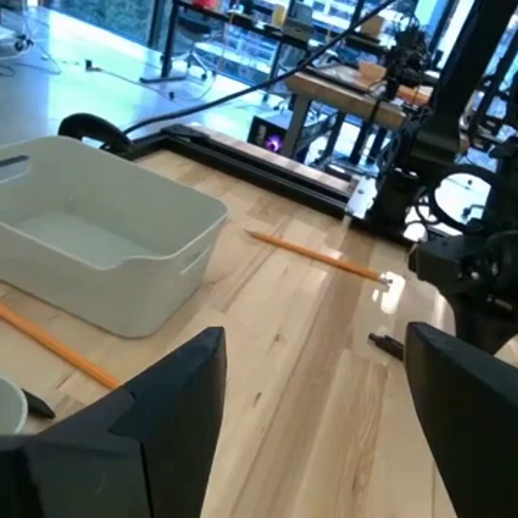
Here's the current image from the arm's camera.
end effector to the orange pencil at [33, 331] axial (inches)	7.9
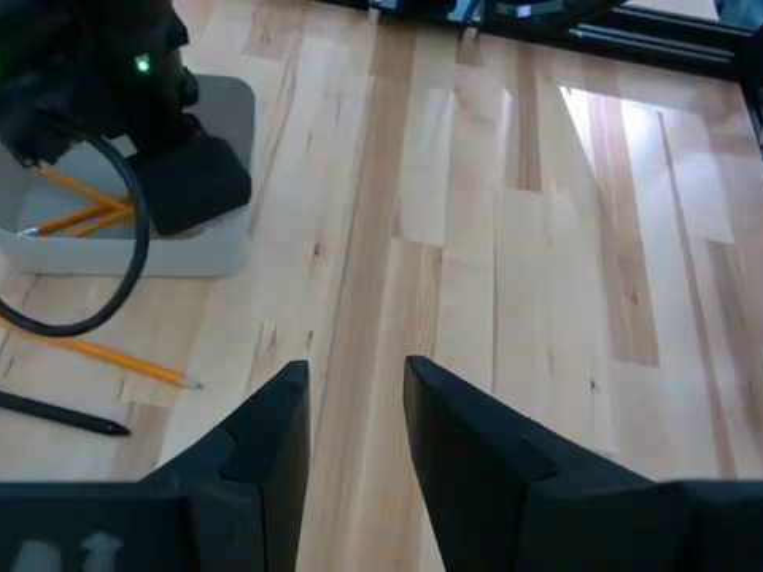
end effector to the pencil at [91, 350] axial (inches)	8.9
